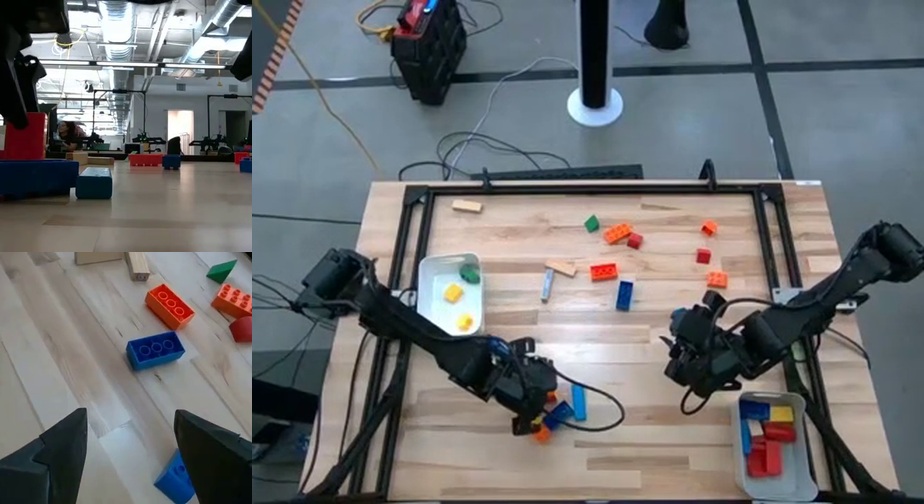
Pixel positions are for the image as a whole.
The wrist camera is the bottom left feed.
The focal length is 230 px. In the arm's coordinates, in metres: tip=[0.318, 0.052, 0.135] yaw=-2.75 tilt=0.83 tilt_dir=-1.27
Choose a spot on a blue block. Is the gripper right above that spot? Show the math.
Blue block: at (173, 480)
Spot straight below the gripper: (108, 458)
Gap right in the picture ≈ 0.061 m
Gap up in the picture ≈ -0.022 m
Picture right, in the arm's axes = (cos(yaw), sin(yaw)) = (cos(-2.75), sin(-2.75)) = (-0.924, -0.382)
Picture up, in the arm's axes = (-sin(yaw), cos(yaw)) = (0.382, -0.924)
Move = gap right * picture right + gap up * picture up = 0.061 * (-0.924, -0.382) + (-0.022) * (0.382, -0.924) = (-0.065, -0.003) m
Target = tip + move = (0.318, 0.052) + (-0.065, -0.003) = (0.253, 0.049) m
Length of the move = sqrt((-0.065)^2 + (-0.003)^2) = 0.065 m
Lined up (within 0.02 m)? 0.065 >= 0.02, so no
